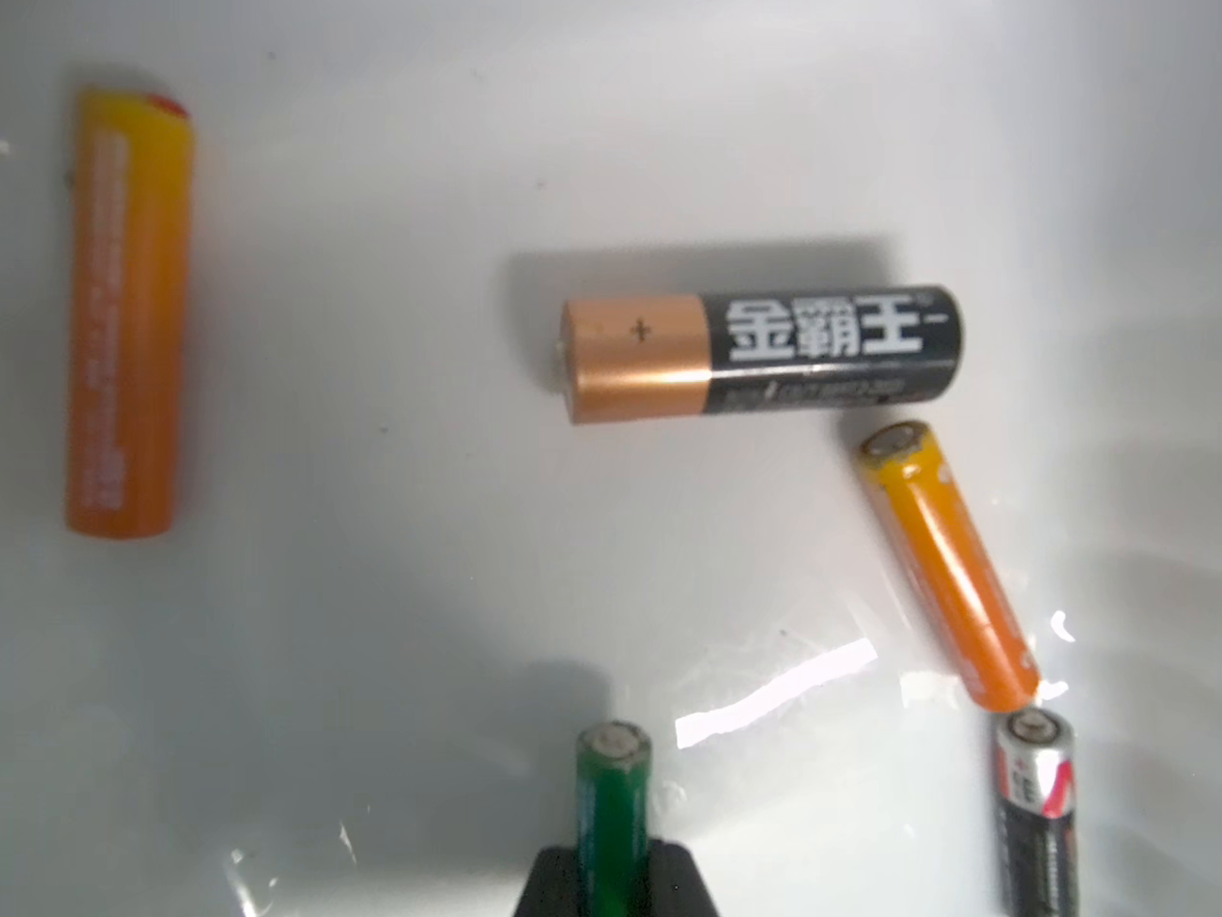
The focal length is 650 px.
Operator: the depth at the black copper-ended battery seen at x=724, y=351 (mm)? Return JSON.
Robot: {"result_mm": 73}
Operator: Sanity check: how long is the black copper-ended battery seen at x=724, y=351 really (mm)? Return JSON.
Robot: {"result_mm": 47}
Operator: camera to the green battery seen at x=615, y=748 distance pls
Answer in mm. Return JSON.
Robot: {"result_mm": 86}
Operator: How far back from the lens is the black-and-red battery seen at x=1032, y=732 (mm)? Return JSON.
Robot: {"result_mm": 100}
